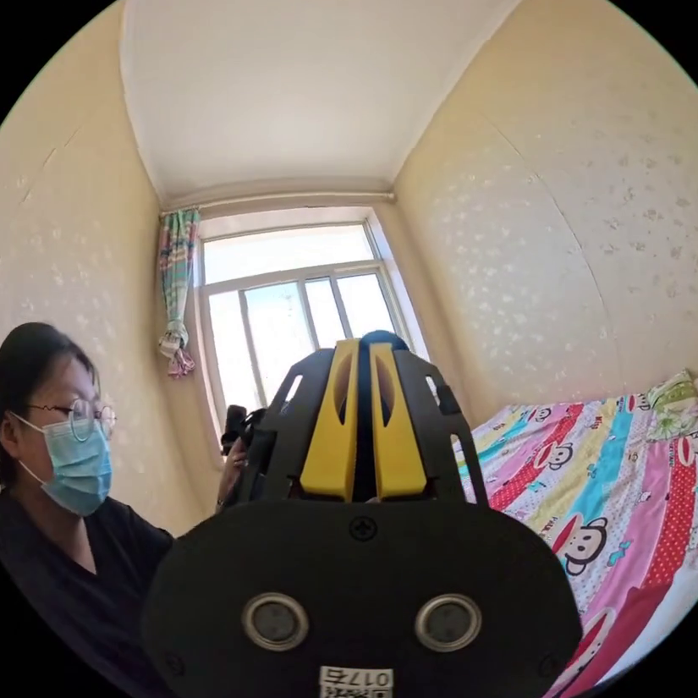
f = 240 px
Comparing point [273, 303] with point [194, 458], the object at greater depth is point [273, 303].
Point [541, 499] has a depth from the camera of 0.6 m.
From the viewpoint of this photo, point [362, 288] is 2.4 m away.
